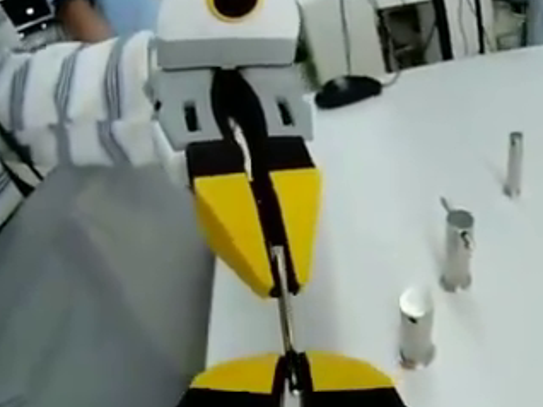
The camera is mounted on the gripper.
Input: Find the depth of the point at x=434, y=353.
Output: Roughly 20.9 centimetres from the viewpoint.
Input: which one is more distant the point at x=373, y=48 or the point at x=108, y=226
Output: Probably the point at x=373, y=48.
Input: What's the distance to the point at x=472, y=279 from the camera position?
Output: The point at x=472, y=279 sits about 24.1 centimetres away.
